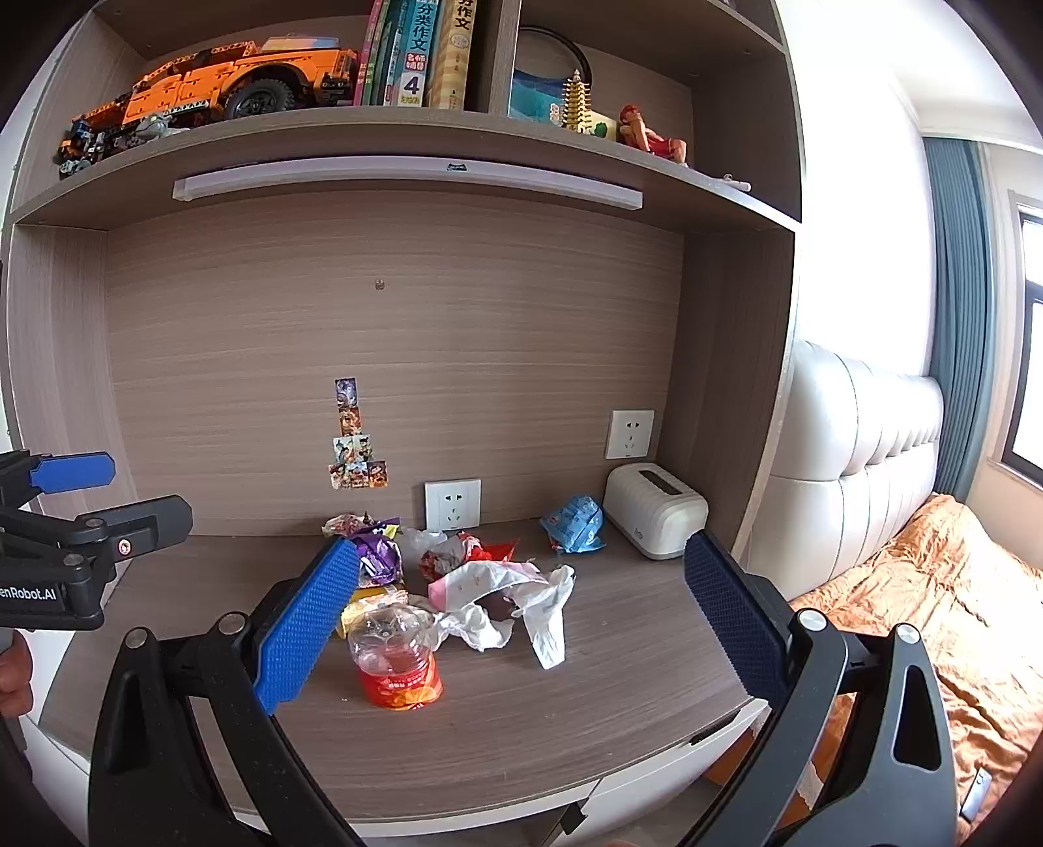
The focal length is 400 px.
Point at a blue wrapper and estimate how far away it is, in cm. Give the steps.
Location: (573, 524)
Endpoints: (552, 543), (602, 513)
Size in the image = √((602 − 552)² + (543 − 513)²) = 58 px
Actual size ≈ 8.6 cm
Depth = focal length × actual size ÷ size in the image = 400 × 8.6 ÷ 58 = 59.3 cm
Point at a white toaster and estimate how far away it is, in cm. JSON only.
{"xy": [650, 504], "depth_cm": 56.8}
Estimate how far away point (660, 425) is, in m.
0.690
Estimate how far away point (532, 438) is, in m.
0.620
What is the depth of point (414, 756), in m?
0.257
